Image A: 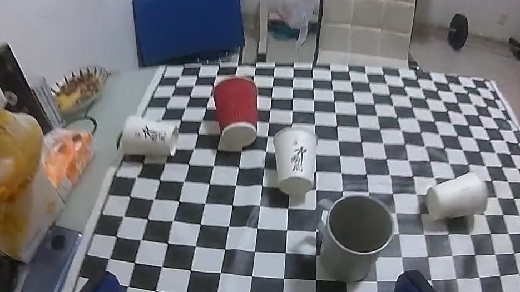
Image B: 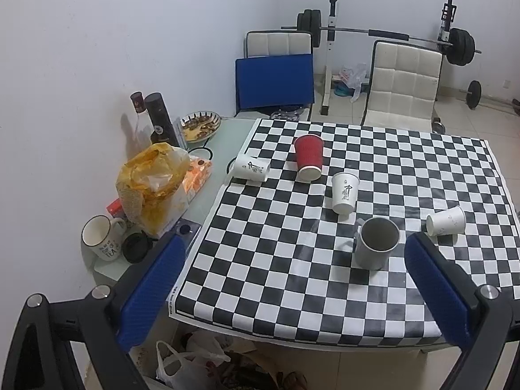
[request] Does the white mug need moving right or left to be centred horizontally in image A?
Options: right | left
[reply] left
